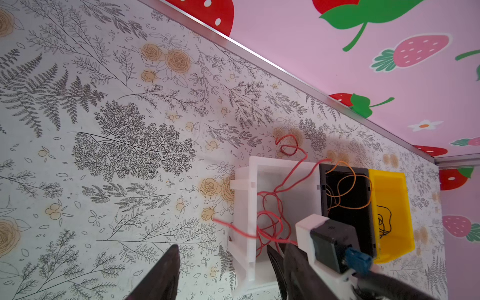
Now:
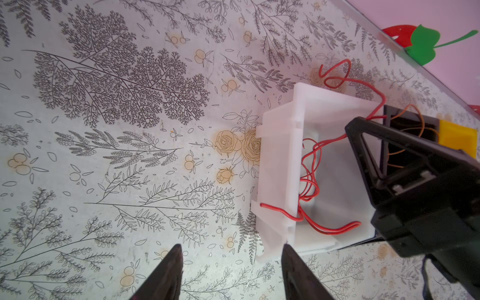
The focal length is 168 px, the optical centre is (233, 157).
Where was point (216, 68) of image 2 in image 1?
[201, 133]
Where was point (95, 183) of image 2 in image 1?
[106, 224]
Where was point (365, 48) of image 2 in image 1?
[315, 110]
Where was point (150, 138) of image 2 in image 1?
[150, 187]
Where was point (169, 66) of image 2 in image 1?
[167, 134]
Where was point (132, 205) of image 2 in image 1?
[133, 241]
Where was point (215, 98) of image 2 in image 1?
[201, 155]
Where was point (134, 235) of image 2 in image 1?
[133, 267]
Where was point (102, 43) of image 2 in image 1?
[121, 123]
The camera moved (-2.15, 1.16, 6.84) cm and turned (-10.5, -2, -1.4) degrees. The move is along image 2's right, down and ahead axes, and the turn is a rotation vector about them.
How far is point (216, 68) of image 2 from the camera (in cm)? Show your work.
Same point in image 1: (201, 133)
Lens distortion: small, but non-square pixels can throw off triangulation
Depth by eye ~ 20.3 cm
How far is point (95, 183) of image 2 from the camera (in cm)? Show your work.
Same point in image 1: (106, 224)
Lens distortion: small
Without the rotation = (106, 224) rotated by (10.5, 2, 1.4) degrees = (120, 186)
Parallax in x = 120 - 95 = 25 px
Pixels from centre = 120 - 233 = -113 px
Depth = (focal length * move right - pixels from centre * move ahead) / parallax = (168 * (-2.15) - (-113) * 6.84) / 25 = (-361.2 - (-772.92)) / 25 = 411.72 / 25 = 16.5 cm
